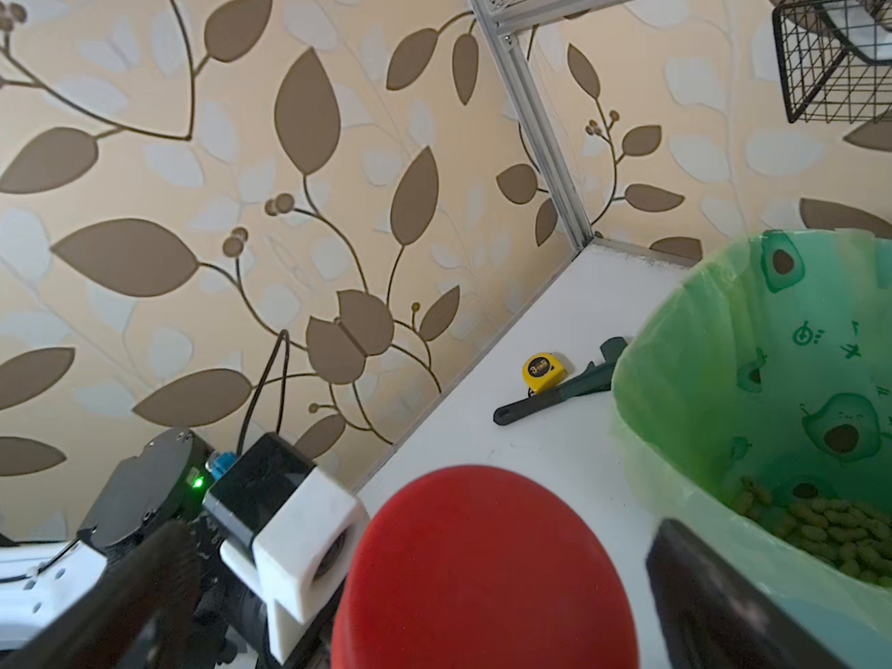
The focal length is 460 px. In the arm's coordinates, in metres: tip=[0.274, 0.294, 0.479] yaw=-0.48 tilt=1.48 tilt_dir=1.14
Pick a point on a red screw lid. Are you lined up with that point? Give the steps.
Red screw lid: pixel (487, 588)
Where the gripper would land if it went straight down: (454, 585)
Gap right in the picture ≈ 0.005 m
Gap up in the picture ≈ 0.001 m
Picture right, in the arm's axes = (cos(yaw), sin(yaw)) = (cos(-0.48), sin(-0.48)) = (0.887, -0.462)
Picture up, in the arm's axes = (-sin(yaw), cos(yaw)) = (0.462, 0.887)
Move = gap right × picture right + gap up × picture up = 0.005 × (0.887, -0.462) + 0.001 × (0.462, 0.887) = (0.005, -0.001) m
Goal = tip + move = (0.274, 0.294) + (0.005, -0.001) = (0.279, 0.293) m
Length of the move = √(0.005² + (-0.001)²) = 0.005 m
Lined up (within 0.02 m)? 0.005 < 0.02, so yes
